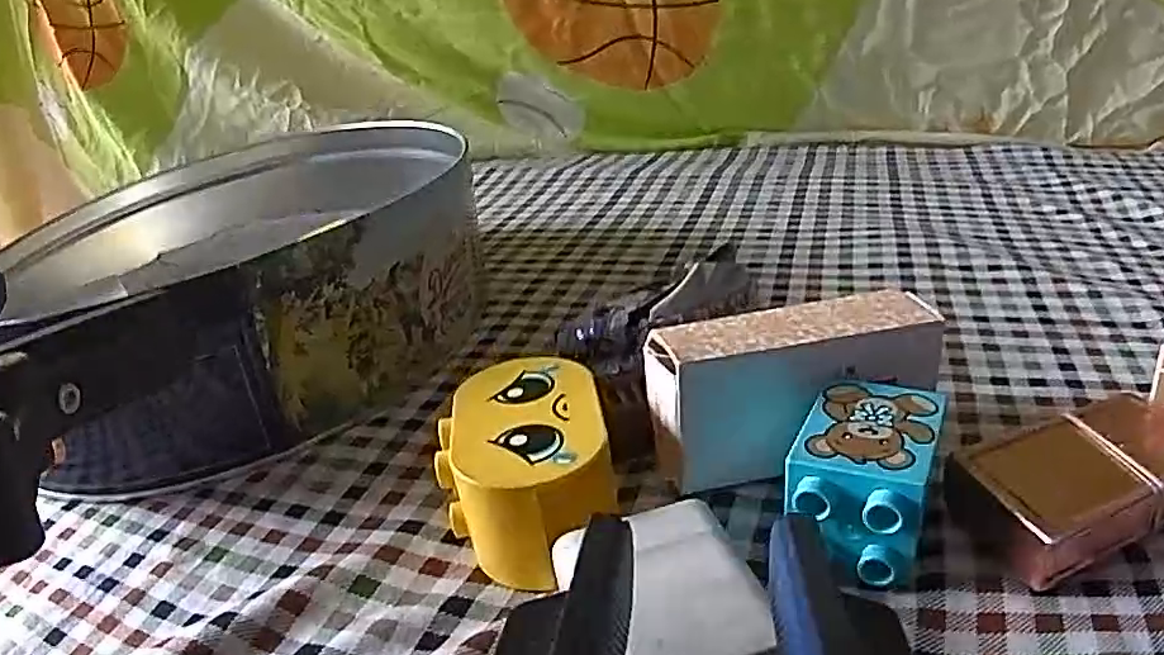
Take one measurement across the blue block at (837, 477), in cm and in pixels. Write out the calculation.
Actual size ≈ 3.1 cm
Edge pixels: (786, 467), (926, 494)
Apparent size = √((926 - 786)² + (494 - 467)²) = 143 px
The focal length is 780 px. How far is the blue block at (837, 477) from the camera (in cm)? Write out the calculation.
Distance from the camera = focal length · actual size / apparent size = 780 · 3.1 / 143 = 16.9 cm
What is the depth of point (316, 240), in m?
0.224
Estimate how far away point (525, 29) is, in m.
0.522
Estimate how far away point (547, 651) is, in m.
0.087
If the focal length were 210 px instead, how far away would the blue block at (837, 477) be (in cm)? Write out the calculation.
Distance from the camera = focal length · actual size / apparent size = 210 · 3.1 / 143 = 4.6 cm
